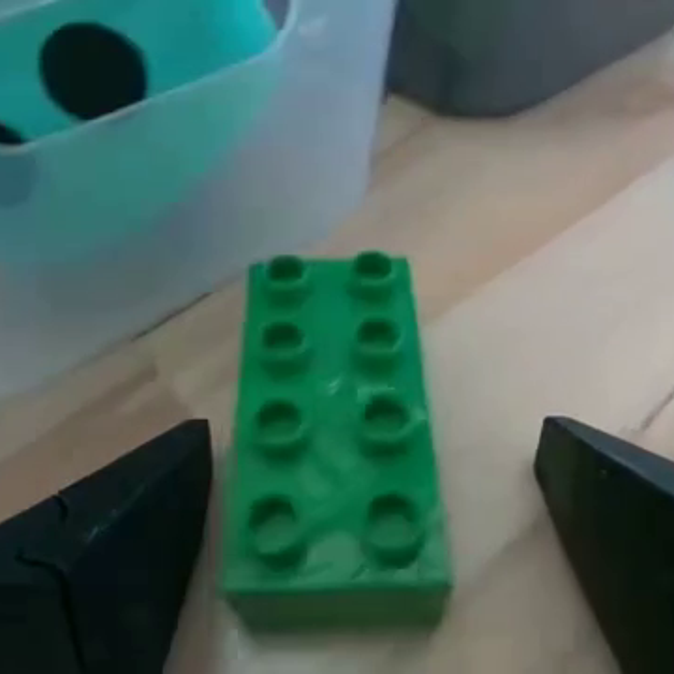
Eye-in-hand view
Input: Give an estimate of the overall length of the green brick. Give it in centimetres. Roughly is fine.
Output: 6 centimeters.
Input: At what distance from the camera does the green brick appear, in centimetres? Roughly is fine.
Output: 9 centimeters.
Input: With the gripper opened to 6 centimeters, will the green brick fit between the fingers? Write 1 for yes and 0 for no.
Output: 1
